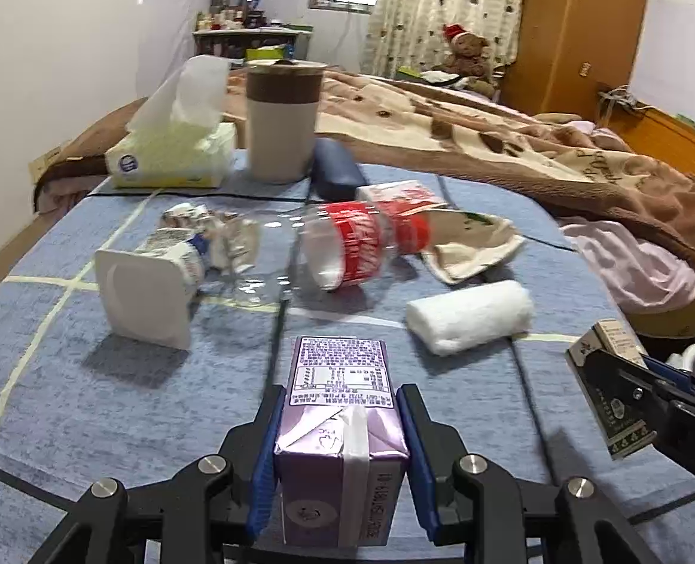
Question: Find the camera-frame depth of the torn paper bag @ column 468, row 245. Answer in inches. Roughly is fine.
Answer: Around 12 in.

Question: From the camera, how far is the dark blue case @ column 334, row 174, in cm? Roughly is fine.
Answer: Roughly 38 cm from the viewpoint.

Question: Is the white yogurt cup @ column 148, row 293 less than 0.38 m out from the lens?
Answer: Yes

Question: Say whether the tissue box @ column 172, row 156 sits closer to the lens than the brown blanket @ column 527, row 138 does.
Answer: Yes

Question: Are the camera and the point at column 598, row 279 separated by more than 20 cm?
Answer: Yes

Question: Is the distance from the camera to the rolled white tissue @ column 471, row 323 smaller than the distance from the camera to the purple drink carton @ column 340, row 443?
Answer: No

